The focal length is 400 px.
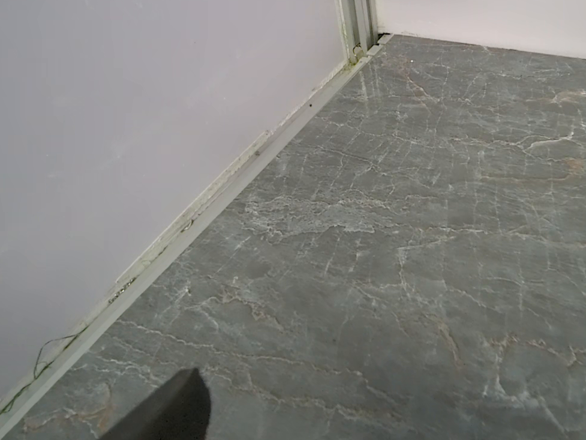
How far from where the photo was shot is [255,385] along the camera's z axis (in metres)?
0.22

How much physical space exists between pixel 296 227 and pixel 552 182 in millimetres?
177

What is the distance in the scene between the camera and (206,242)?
0.29 metres

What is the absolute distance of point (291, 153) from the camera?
33.5 centimetres

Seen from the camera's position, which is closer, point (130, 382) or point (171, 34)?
point (130, 382)

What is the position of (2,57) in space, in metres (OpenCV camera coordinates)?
(-0.148, -0.083, 0.254)

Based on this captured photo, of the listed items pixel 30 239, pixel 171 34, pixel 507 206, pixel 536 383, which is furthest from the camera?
pixel 171 34

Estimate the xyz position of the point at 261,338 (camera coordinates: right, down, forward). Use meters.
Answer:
(-0.013, 0.057, 0.237)

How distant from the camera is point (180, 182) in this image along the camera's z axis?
1.193 feet

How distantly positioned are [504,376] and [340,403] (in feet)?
0.26

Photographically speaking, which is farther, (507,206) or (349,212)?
(349,212)

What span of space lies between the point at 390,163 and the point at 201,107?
0.17 m

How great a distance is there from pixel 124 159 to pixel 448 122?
0.800 ft

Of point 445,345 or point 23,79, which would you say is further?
point 23,79

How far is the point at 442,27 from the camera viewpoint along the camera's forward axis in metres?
0.43

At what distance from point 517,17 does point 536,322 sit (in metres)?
0.33

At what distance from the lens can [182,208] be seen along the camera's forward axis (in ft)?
1.23

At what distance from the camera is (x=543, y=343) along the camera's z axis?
18.5 cm

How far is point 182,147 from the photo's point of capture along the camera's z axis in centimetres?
35.6

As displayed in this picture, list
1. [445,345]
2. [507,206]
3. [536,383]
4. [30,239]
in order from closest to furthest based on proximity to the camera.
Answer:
[536,383] < [445,345] < [507,206] < [30,239]

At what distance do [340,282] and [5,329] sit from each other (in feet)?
0.65

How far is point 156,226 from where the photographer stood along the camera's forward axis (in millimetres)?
360

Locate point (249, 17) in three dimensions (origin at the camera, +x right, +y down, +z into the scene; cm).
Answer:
(-3.7, -17.1, 36.8)
